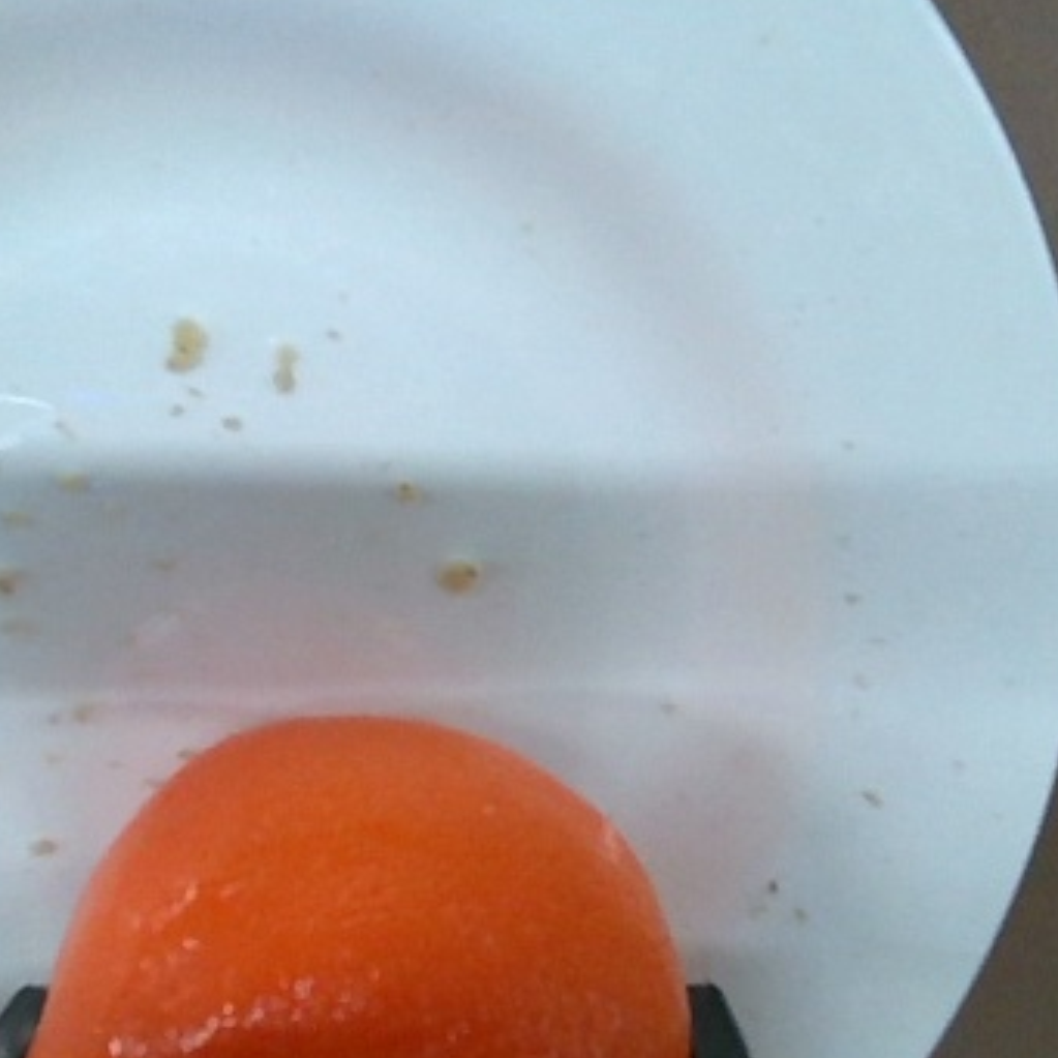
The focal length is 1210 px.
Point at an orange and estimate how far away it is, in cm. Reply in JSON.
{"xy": [364, 1044], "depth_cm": 11.5}
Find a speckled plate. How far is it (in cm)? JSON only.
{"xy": [82, 299], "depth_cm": 14.5}
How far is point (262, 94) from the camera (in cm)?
14.4
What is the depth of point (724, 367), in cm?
15.9
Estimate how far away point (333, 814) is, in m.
0.129
